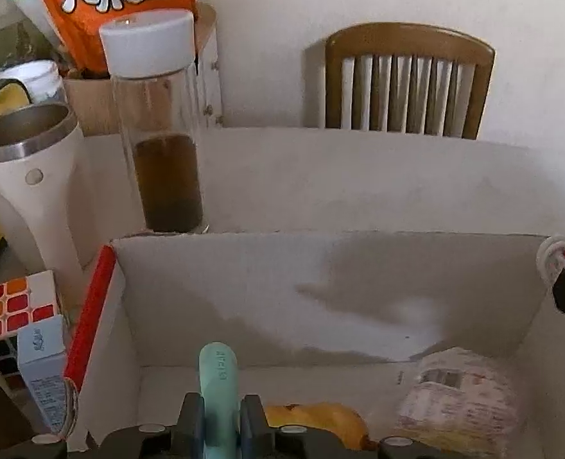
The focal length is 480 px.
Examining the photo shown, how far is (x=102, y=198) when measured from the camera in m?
0.481

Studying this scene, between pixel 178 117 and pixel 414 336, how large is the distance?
23.3 cm

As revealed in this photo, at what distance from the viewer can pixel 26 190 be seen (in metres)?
0.300

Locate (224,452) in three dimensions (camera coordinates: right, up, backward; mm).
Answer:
(-15, -61, -122)

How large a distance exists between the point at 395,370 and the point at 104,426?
19.6 cm

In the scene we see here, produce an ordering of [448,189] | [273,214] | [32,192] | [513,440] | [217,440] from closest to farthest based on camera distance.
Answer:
[217,440] → [513,440] → [32,192] → [273,214] → [448,189]

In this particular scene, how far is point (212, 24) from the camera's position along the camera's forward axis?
103.1cm

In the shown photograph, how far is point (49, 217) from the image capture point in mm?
307

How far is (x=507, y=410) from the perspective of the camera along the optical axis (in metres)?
0.236

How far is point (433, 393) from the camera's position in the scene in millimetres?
256

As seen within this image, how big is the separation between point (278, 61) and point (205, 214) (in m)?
0.818

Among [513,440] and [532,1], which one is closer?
[513,440]

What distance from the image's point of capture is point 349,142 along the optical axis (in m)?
0.588

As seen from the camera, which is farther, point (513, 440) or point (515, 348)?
point (515, 348)

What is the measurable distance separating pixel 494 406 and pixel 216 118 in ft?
3.070

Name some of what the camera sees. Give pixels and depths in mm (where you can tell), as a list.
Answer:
- puzzle cube (20, 306): 278 mm
- open red-and-white box (290, 274): 271 mm
- wooden chair (409, 81): 1150 mm
- mint-green stick (219, 383): 138 mm
- glass bottle (162, 133)
- pale packet (457, 396): 249 mm

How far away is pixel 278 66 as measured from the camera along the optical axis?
1.173 metres

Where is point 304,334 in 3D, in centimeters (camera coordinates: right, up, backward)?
(1.4, -6.6, -30.0)
